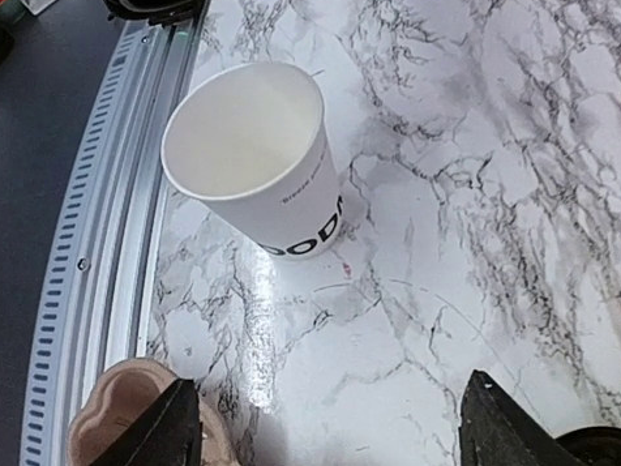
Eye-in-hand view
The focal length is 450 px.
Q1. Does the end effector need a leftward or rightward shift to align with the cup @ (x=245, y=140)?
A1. It's left for the cup @ (x=245, y=140).

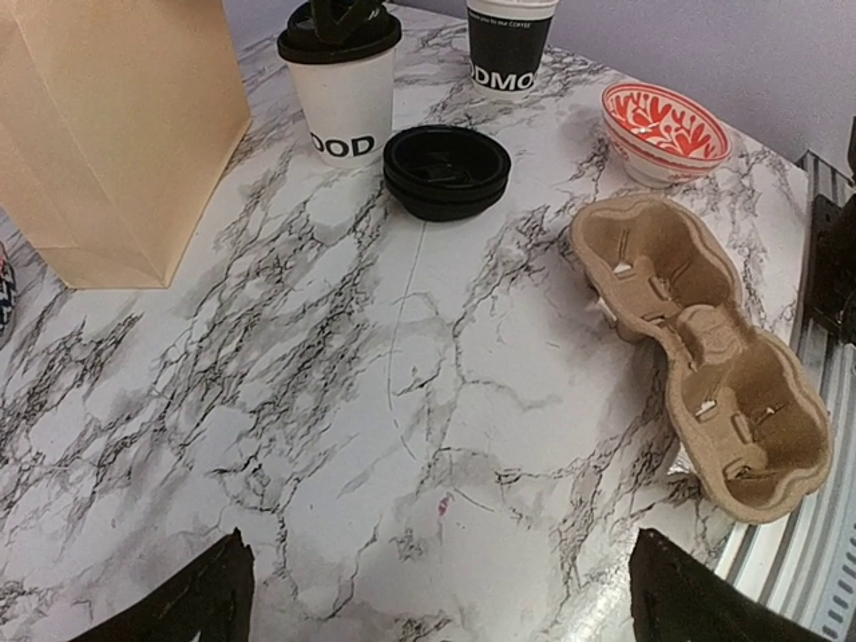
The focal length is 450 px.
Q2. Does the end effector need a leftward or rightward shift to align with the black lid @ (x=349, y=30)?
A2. It's left for the black lid @ (x=349, y=30).

